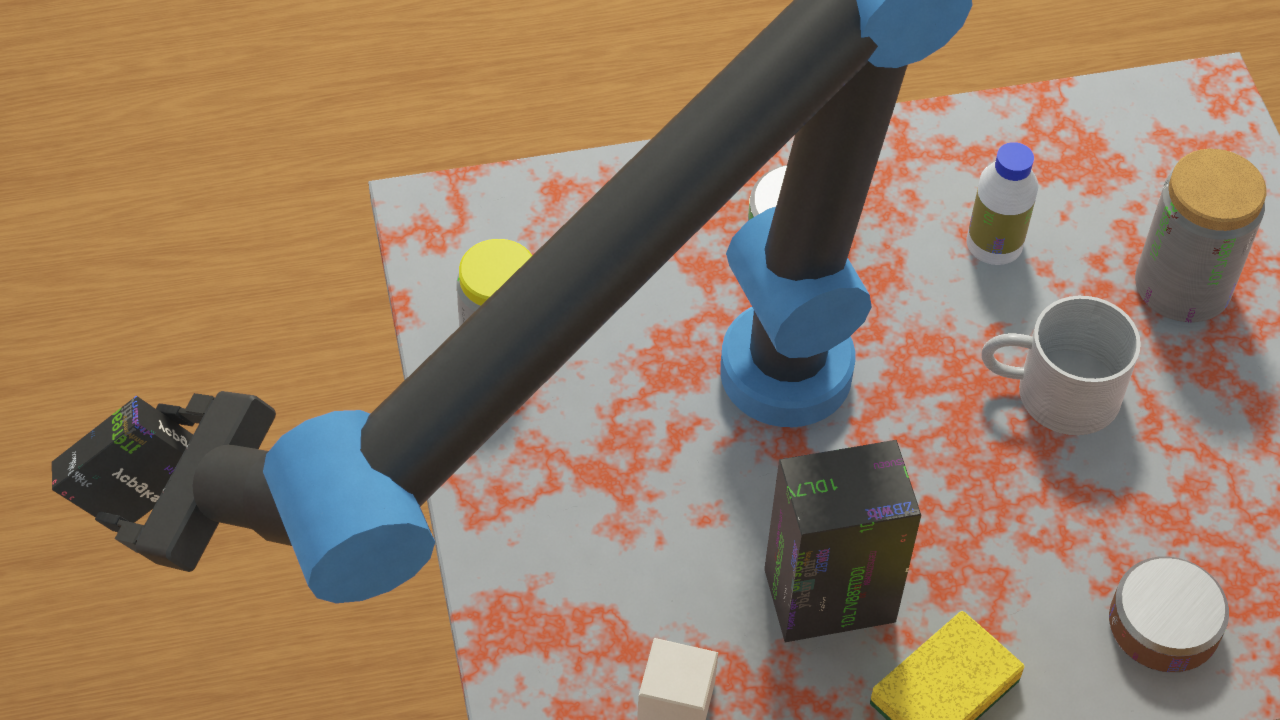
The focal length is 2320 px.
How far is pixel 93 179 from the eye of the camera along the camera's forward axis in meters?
3.003

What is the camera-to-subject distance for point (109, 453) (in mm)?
1602

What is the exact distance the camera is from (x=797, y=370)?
1831 mm

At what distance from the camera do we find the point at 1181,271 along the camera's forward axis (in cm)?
187.5

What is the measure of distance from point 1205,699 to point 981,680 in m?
0.173

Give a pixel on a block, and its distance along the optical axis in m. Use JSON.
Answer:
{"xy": [677, 682], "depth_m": 1.674}

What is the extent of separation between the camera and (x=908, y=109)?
2.058 metres

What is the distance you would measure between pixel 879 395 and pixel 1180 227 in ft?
0.898

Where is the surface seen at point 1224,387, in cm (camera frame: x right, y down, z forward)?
(47.8, 2.2, 189.4)

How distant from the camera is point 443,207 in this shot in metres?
1.982

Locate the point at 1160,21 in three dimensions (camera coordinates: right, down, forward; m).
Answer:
(0.721, -0.469, 3.208)

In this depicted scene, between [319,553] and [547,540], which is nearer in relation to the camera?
[319,553]

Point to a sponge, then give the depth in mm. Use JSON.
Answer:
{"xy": [949, 676], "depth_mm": 1709}

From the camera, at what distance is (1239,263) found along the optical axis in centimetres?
187.3

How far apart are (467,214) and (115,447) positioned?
0.474m

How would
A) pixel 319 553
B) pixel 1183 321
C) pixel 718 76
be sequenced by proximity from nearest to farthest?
pixel 319 553, pixel 718 76, pixel 1183 321

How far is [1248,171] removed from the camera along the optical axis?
1846mm

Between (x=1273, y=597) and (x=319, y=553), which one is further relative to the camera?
(x=1273, y=597)

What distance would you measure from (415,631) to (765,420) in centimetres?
89.7
